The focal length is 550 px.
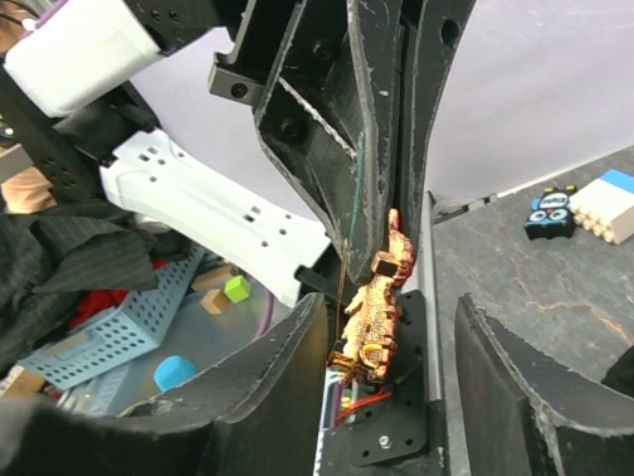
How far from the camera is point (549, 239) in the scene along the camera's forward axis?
21.40 inches

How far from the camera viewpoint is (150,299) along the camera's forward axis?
0.803m

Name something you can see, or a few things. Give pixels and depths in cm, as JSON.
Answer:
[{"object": "brooch", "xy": [372, 315], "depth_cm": 13.8}]

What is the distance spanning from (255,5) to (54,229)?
1.953ft

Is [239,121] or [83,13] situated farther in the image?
[239,121]

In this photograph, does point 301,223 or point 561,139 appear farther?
point 561,139

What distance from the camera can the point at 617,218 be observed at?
0.474 metres

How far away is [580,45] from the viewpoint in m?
0.607

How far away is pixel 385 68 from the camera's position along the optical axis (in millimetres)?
156

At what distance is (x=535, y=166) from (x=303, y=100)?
0.599 meters

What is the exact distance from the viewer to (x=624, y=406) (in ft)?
0.221

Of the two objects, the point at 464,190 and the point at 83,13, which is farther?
the point at 464,190

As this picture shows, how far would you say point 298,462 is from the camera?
0.321 ft

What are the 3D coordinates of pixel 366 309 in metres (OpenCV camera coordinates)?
(0.013, 0.019, 0.143)

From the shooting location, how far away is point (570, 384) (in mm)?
79

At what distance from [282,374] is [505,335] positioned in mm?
46

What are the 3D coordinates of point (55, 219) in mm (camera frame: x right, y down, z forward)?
(-311, -22, 708)

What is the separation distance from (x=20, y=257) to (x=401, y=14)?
0.676 meters
